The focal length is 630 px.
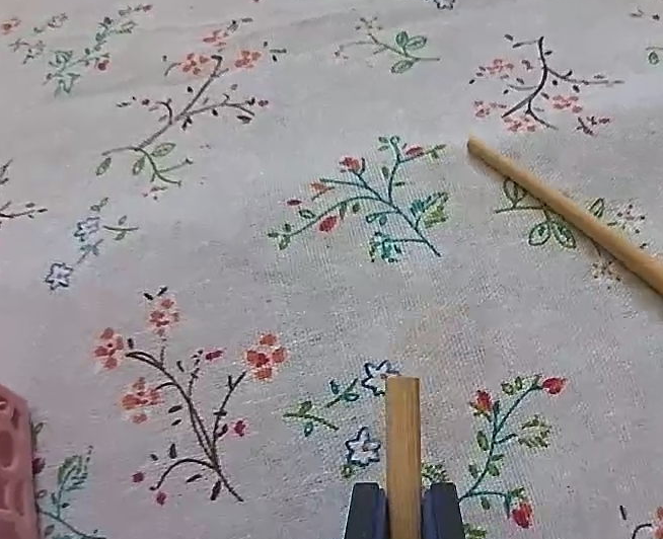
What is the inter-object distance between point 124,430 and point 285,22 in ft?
0.515

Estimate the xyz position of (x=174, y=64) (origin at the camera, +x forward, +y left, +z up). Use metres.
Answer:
(0.221, 0.059, 0.077)

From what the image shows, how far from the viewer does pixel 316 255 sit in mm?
173

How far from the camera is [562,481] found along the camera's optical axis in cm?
13.8

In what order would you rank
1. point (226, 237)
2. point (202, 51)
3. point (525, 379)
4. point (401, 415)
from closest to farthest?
point (401, 415) → point (525, 379) → point (226, 237) → point (202, 51)

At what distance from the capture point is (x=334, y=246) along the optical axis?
174 millimetres

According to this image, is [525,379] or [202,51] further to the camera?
[202,51]

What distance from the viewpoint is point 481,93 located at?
0.200 m

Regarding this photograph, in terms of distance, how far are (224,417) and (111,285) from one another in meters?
0.054

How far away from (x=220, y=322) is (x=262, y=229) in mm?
30

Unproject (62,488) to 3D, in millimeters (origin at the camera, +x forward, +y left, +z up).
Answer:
(149, 73, -56)

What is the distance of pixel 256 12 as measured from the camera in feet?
0.756

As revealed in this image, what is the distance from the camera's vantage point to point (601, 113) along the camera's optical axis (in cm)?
18.9

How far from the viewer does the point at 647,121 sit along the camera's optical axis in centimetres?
18.6

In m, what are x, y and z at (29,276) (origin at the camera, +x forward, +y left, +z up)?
(0.180, 0.095, 0.000)

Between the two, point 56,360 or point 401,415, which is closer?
point 401,415

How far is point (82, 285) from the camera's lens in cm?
17.6

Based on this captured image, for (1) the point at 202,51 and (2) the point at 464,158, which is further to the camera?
(1) the point at 202,51

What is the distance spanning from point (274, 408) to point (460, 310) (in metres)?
0.055

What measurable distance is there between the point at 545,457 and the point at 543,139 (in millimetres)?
99

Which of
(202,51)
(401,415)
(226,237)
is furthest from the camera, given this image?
(202,51)

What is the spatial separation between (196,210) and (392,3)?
11.3cm

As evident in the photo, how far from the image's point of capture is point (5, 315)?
17.4cm
